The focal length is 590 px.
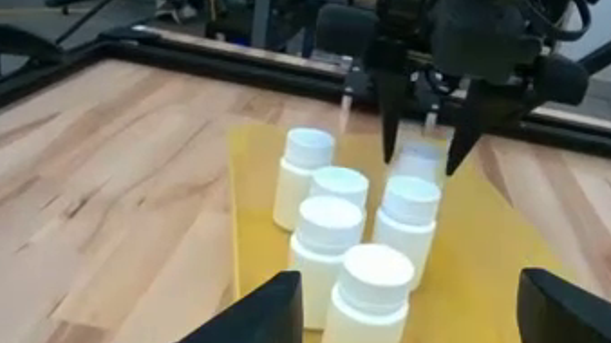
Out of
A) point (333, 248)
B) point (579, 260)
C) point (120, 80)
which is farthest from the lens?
point (120, 80)

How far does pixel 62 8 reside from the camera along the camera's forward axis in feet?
12.761

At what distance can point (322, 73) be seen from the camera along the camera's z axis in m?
0.773

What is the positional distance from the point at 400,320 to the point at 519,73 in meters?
0.199

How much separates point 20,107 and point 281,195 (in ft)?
0.967

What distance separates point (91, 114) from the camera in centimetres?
58.9

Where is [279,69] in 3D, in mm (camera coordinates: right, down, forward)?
(-32, -133, 781)

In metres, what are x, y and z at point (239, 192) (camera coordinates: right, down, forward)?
(-0.049, 0.016, 0.454)

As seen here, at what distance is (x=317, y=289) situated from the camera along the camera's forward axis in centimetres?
32.7

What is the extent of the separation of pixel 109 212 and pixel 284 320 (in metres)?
0.368

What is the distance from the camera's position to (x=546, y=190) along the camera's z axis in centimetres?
58.9

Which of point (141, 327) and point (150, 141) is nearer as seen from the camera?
point (141, 327)

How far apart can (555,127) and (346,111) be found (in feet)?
0.922

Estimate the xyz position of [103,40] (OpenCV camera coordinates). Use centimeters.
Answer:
(-25.0, -16.4, 76.9)

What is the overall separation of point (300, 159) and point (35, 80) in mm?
347

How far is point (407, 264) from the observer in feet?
0.932

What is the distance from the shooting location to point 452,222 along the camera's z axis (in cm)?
44.9

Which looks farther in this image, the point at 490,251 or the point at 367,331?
the point at 490,251

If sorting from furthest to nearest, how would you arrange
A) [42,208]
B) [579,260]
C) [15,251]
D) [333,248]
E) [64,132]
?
1. [64,132]
2. [579,260]
3. [42,208]
4. [15,251]
5. [333,248]

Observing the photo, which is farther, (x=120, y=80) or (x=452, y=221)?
(x=120, y=80)

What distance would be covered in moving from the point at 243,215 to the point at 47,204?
135 mm

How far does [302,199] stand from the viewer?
42.6 cm

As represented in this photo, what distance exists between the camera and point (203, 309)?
346 millimetres
